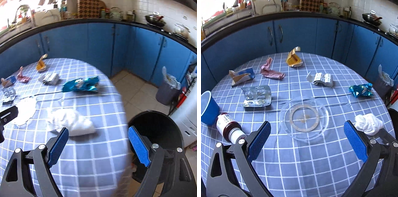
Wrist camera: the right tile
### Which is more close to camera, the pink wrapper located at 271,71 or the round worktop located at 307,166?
the round worktop

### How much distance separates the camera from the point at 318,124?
About 168 millimetres.

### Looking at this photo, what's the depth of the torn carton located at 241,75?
231 millimetres or so.

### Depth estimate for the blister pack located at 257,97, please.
Close to 204 millimetres.

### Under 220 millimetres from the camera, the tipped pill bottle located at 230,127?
Yes

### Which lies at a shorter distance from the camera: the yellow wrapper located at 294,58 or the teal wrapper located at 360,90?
The teal wrapper is nearer the lens.

